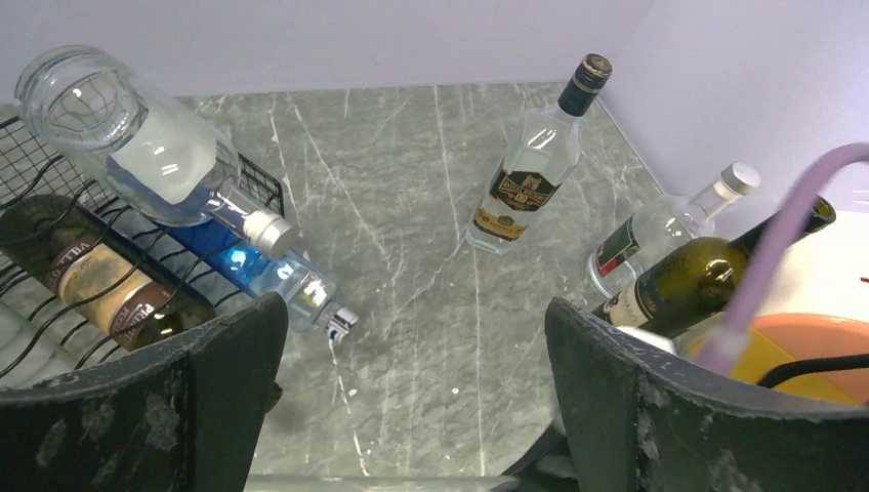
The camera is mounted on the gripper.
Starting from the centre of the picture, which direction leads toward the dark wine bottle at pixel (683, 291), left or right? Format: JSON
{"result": "right"}

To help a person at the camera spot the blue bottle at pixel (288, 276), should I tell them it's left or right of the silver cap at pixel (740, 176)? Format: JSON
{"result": "left"}

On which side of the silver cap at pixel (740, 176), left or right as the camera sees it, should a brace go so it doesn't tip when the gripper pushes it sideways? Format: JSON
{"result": "right"}

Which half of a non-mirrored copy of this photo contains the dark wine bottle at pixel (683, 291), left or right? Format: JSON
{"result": "right"}

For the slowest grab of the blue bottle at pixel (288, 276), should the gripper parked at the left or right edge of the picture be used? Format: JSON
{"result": "right"}

